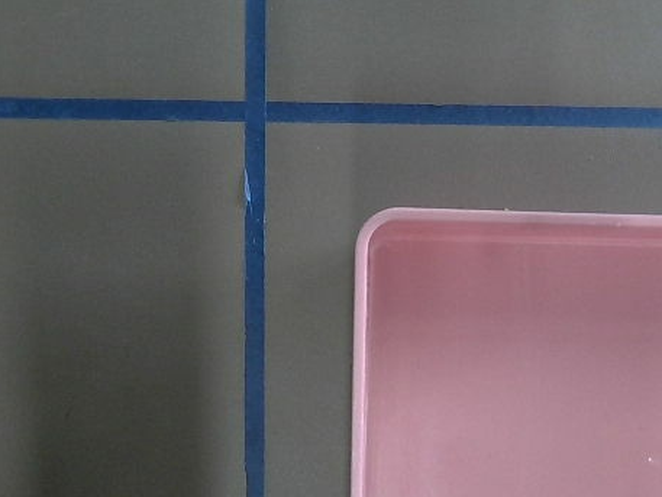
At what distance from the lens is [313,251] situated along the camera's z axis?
13.21 inches

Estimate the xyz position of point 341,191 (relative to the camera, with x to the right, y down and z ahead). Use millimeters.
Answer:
(5, -28, 335)

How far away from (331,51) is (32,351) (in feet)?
0.686

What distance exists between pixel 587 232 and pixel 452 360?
9.2 cm

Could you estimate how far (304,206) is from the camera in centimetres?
33.5

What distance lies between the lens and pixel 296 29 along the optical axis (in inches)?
13.12

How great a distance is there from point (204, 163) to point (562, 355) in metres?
0.202

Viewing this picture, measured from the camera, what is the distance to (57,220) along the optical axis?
33.6cm

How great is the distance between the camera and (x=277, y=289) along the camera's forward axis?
33.6cm

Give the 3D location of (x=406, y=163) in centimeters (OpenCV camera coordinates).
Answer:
(3.8, -4.3, 33.4)

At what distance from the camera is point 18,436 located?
0.340 meters

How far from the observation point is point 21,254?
1.106ft

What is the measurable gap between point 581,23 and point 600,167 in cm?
7.2

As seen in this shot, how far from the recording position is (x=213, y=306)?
0.337m

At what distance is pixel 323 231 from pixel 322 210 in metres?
0.010

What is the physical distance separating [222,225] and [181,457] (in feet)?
0.390

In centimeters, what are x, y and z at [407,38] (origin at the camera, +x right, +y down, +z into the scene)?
(3.8, -10.3, 33.3)

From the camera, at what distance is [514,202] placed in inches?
13.10
